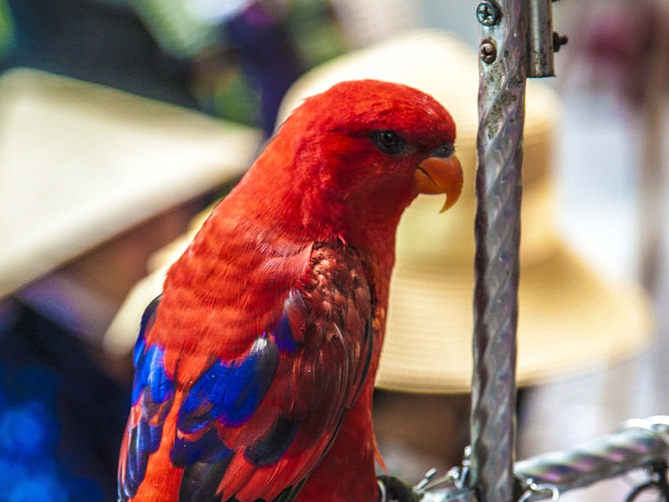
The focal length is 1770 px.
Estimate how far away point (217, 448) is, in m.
0.616
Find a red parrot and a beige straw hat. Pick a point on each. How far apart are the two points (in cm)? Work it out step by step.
Red parrot: pixel (243, 430), depth ≈ 61.6 cm
Beige straw hat: pixel (446, 244), depth ≈ 115.8 cm
Difference in the image plane ≈ 15.4 cm
Depth difference = 115.8 - 61.6 = 54.2 cm
Distance = sqrt(difference in the image plane^2 + depth difference^2) = sqrt(15.4^2 + 54.2^2) = 56.3 cm
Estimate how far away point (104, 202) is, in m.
1.529
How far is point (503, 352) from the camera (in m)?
0.649
